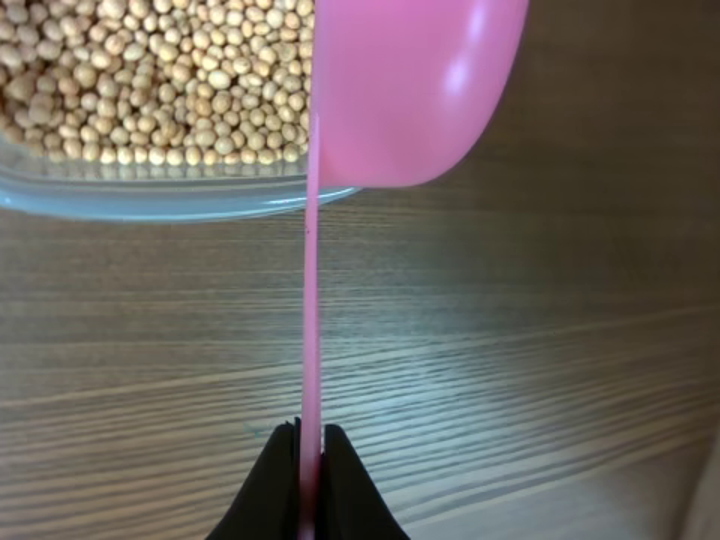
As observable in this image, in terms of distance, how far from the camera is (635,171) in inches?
12.98

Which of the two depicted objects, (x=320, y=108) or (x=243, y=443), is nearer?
(x=320, y=108)

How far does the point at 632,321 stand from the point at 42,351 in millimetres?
382

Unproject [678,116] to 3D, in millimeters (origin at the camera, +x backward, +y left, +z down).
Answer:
(-331, -202, -98)

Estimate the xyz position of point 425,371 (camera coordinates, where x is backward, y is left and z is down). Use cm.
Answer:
(-30.9, -4.0, 6.3)

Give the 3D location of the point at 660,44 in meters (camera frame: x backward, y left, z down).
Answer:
(-0.305, -0.177, -0.134)

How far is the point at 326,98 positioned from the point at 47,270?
6.28 inches

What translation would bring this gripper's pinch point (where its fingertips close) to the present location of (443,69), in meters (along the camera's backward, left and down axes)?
(-0.019, -0.029, -0.081)

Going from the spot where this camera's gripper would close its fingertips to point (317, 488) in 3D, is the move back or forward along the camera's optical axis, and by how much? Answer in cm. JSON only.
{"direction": "back", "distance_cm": 2.0}

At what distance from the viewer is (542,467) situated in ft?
1.275

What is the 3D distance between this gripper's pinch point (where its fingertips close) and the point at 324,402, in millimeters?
196

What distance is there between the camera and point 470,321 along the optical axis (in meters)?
0.312

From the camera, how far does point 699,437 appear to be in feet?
1.531

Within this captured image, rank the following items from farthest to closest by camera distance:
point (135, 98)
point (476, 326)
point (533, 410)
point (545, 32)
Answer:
point (533, 410) > point (476, 326) > point (545, 32) > point (135, 98)

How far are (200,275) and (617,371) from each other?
1.059 feet

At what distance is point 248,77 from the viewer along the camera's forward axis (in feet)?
0.588

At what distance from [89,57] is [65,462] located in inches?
7.58

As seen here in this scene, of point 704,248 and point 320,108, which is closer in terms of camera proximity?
point 320,108

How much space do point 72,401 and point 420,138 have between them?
20.6cm

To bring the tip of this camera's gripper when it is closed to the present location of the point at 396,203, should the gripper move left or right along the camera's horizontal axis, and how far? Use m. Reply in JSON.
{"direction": "right", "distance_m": 0.029}

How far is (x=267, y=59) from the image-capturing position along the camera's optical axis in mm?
180

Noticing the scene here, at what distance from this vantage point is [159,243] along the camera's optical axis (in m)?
0.217

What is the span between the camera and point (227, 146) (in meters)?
0.177

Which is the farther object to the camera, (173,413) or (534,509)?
(534,509)

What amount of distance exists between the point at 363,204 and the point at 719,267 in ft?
1.010

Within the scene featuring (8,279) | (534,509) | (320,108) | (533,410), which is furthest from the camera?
(534,509)

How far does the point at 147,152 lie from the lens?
17.0cm
